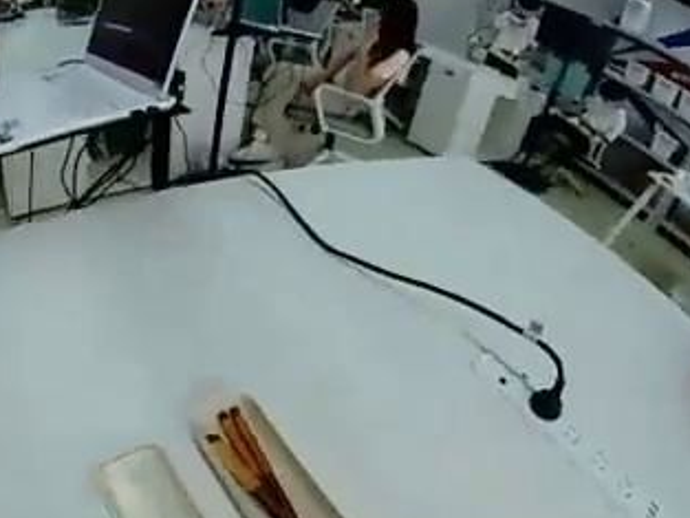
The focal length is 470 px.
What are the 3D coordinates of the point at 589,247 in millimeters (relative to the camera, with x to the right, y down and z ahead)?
(492, -41, 854)

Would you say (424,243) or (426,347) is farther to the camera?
(424,243)

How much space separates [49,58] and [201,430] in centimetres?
178.7

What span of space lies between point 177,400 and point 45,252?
0.273 metres

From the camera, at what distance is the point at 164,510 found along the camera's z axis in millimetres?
262

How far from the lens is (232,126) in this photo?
213.0cm

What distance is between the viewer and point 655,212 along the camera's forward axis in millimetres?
4114

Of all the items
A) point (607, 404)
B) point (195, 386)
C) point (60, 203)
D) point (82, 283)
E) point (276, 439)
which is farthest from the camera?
point (60, 203)

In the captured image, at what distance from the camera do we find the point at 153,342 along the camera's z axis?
0.390 metres

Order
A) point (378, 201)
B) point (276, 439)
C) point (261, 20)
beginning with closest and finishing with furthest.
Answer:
point (276, 439), point (378, 201), point (261, 20)

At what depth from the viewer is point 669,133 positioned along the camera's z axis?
4.262 metres

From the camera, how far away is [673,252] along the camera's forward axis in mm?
3657

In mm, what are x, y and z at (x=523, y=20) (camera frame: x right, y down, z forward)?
(1821, -2528, 4126)

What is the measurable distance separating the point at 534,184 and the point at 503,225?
3.367m

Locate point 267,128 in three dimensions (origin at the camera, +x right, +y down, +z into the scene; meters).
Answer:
(-0.370, -0.658, 2.248)

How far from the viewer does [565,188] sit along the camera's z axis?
4.139 metres

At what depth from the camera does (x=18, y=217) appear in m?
1.775

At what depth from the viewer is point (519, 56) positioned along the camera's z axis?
417.8 centimetres

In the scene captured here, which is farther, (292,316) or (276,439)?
(292,316)

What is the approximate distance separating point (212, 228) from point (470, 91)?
128.70 inches

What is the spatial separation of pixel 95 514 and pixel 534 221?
34.14 inches

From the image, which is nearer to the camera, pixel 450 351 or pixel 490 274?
pixel 450 351

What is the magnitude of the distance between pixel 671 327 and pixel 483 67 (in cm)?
380.9
